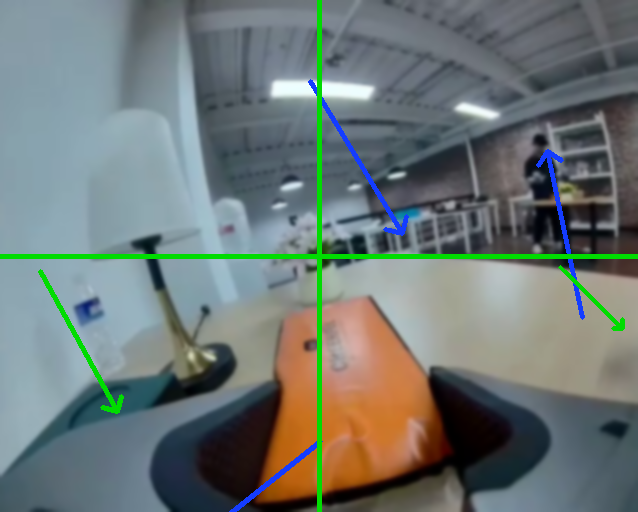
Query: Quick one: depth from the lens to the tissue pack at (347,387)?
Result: The distance between the lens and the tissue pack at (347,387) is 0.10 metres.
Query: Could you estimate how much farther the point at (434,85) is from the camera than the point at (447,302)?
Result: Depth-wise, the point at (434,85) exceeds the point at (447,302) by 2.27 metres.
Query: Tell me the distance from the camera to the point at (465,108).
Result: The estimated depth of the point at (465,108) from the camera is 2.42 metres.
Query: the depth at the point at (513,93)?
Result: In this image, the depth of the point at (513,93) is roughly 2.38 metres.
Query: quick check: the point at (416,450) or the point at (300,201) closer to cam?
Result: Of the point at (416,450) and the point at (300,201), the lower depth value goes to the point at (416,450).
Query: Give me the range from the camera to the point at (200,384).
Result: Relative to the camera, the point at (200,384) sits at a depth of 0.25 metres.
